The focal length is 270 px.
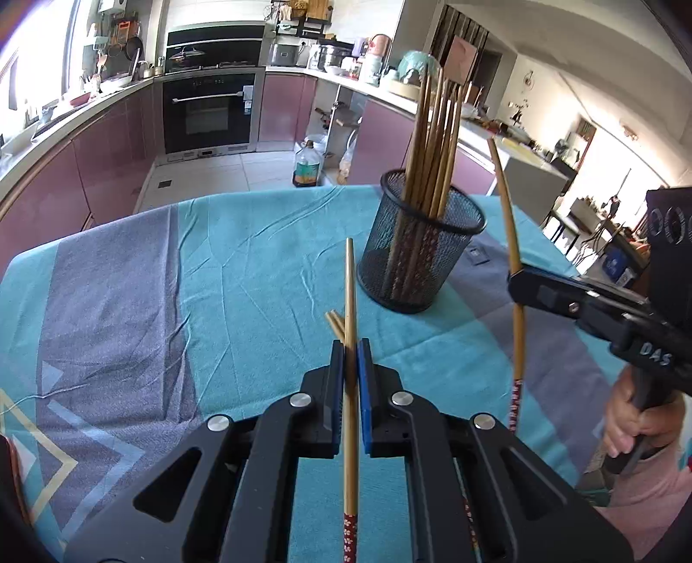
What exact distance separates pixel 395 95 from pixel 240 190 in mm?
1141

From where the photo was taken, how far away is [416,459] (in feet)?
0.179

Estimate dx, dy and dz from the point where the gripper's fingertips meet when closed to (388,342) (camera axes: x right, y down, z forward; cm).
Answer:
(3.1, 1.5, 7.6)

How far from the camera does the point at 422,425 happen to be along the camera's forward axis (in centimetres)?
6.6

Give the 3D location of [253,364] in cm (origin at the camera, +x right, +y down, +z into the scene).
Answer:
(-6.6, 5.8, 16.9)

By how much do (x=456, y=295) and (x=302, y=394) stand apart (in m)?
0.223

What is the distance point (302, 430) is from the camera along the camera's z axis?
7.0 centimetres

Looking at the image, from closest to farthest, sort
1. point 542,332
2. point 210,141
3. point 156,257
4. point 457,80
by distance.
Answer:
point 156,257
point 542,332
point 210,141
point 457,80

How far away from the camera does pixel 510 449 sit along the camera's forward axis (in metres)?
0.052

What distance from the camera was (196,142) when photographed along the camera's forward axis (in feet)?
5.581

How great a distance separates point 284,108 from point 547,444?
2.406m

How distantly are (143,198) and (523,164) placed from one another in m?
2.055

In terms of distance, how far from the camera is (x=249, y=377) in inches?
6.36

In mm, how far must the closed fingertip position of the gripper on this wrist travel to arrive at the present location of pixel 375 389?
46

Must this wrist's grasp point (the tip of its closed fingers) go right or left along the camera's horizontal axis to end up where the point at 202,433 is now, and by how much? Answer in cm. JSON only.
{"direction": "left", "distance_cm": 4.2}

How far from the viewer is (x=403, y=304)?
0.737 ft

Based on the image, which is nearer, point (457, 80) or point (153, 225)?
point (153, 225)

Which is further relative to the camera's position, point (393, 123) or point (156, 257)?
point (393, 123)

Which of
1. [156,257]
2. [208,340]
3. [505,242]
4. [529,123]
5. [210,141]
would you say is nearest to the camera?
[208,340]

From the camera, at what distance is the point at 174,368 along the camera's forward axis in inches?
5.81

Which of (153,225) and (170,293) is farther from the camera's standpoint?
(153,225)

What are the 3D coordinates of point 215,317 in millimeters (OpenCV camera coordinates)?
(-102, 29, 185)

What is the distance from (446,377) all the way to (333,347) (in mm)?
126

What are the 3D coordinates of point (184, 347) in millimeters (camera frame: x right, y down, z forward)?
(-118, 48, 161)

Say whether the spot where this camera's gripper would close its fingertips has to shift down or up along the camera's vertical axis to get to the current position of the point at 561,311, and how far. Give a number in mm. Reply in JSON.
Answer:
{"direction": "up", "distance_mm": 19}

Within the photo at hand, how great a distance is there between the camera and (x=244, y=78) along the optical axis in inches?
58.26

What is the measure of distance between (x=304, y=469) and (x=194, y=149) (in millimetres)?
2353
